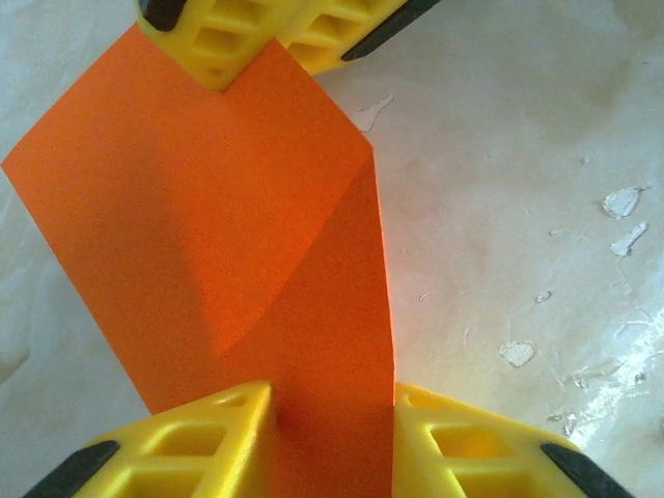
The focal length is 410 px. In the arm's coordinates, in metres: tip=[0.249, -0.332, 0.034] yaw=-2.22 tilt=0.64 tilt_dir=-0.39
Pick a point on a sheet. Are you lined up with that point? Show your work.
Sheet: pixel (240, 229)
Where the gripper would land, going straight down: (328, 401)
Offset right in the picture ≈ -0.021 m
Offset up in the picture ≈ 0.041 m
Picture right, in the arm's axes = (cos(yaw), sin(yaw)) = (cos(-2.22), sin(-2.22)) = (-0.605, -0.797)
Picture up, in the arm's axes = (-sin(yaw), cos(yaw)) = (0.797, -0.605)
Move = offset right × picture right + offset up × picture up = -0.021 × (-0.605, -0.797) + 0.041 × (0.797, -0.605) = (0.045, -0.008) m
Goal = tip + move = (0.249, -0.332) + (0.045, -0.008) = (0.294, -0.340) m
Length of the move = √(0.045² + (-0.008)²) = 0.046 m
Lined up (within 0.02 m)? 0.046 ≥ 0.02, so no
